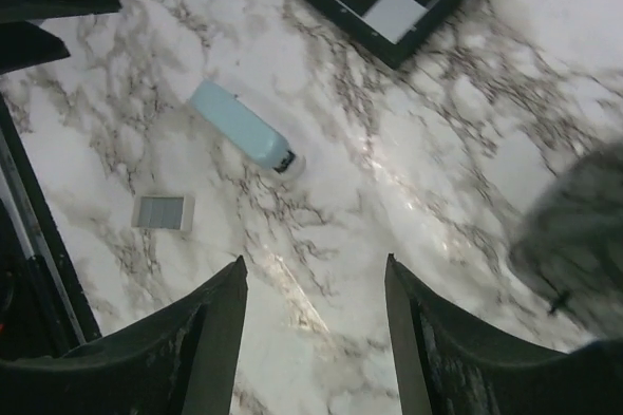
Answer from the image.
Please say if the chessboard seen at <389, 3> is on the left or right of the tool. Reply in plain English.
The chessboard? right.
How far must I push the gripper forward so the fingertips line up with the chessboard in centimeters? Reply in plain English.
25.4cm along the approach axis.
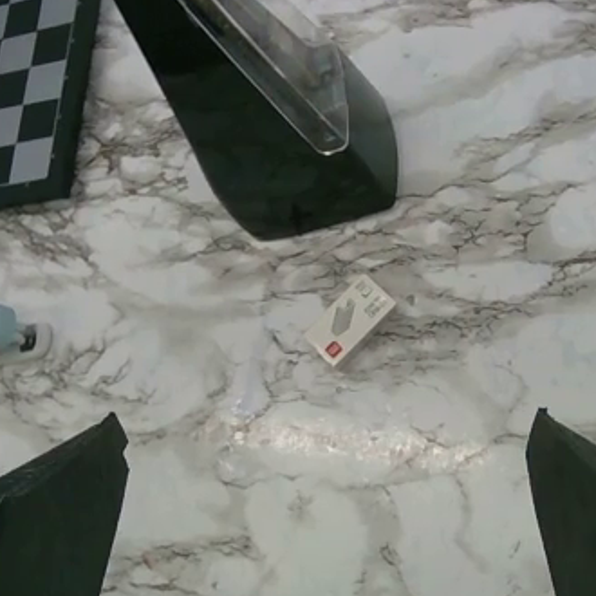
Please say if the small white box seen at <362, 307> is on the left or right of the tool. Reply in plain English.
The small white box seen at <362, 307>? right.
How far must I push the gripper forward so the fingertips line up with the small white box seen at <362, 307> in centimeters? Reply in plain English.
21.5cm along the approach axis.
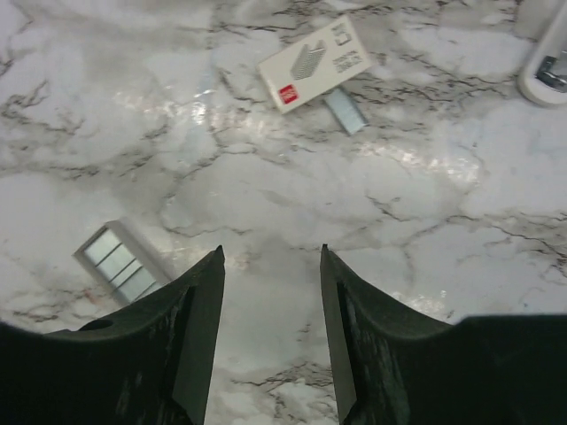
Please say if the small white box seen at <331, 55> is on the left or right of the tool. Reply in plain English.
The small white box seen at <331, 55>? right.
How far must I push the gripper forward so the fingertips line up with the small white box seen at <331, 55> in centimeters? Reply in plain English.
10.1cm along the approach axis.
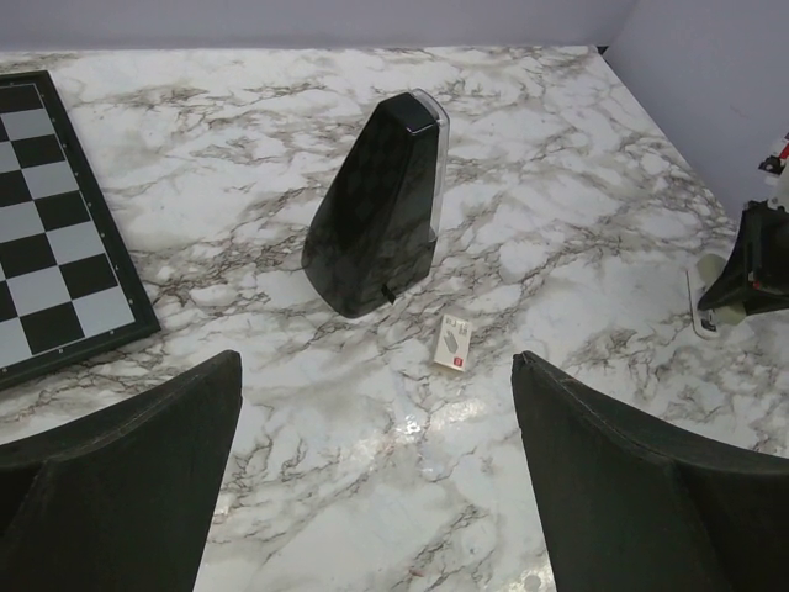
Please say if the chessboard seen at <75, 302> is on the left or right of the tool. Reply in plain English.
The chessboard? left.
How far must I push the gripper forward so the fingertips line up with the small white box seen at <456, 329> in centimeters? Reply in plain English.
19.8cm along the approach axis.
